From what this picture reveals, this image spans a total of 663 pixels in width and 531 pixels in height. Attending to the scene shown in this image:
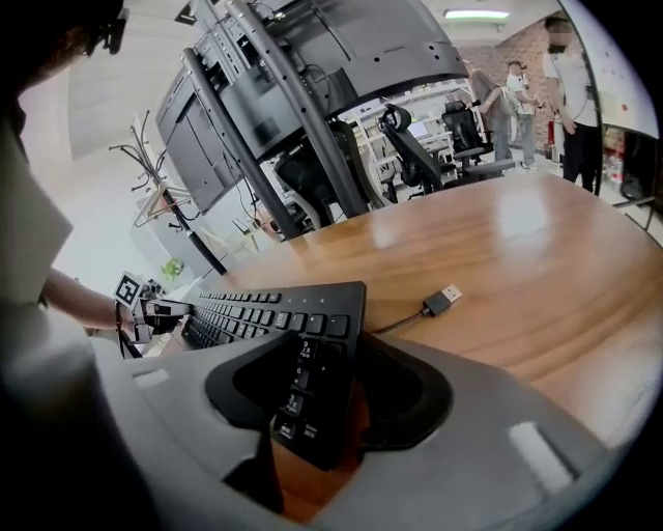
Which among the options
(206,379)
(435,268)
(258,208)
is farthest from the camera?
(258,208)

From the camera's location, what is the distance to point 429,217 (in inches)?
8.64

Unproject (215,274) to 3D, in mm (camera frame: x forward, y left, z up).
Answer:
(1227, 1065, -120)

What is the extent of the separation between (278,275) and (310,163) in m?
0.748

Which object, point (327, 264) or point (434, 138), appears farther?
point (434, 138)

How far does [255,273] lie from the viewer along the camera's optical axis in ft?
1.269

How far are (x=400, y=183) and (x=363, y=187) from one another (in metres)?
2.106

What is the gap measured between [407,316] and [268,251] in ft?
1.471

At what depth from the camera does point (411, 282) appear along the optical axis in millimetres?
151

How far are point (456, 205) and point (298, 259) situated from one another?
0.307 metres

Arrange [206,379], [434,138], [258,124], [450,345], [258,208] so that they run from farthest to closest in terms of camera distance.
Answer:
1. [434,138]
2. [258,208]
3. [258,124]
4. [450,345]
5. [206,379]

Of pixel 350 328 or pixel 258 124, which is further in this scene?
pixel 258 124

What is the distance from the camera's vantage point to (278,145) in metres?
0.384

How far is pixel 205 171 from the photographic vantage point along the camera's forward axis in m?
0.497

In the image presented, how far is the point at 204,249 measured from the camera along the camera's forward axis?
69.5 centimetres

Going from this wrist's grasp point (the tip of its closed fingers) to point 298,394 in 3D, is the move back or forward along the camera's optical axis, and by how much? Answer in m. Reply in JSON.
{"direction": "back", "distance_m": 0.020}

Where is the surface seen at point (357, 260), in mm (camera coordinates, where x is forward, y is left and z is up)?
(223, -36, 1)

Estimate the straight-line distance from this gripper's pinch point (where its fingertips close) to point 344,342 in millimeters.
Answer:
20

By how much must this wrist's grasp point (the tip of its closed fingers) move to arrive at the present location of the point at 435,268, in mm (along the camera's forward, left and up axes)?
(42, -117, 46)

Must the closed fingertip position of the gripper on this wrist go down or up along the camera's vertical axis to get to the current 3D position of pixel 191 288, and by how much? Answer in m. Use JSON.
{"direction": "down", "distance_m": 0.087}

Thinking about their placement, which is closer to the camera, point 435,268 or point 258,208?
point 435,268

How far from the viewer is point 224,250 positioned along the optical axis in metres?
1.411

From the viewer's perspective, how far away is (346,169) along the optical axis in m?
0.320

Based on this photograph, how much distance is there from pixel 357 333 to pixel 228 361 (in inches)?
2.83

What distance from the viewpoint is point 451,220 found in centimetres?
18.9

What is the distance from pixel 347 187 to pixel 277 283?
259mm

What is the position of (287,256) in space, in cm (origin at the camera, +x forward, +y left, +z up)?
(36.1, 10.8, 1.1)
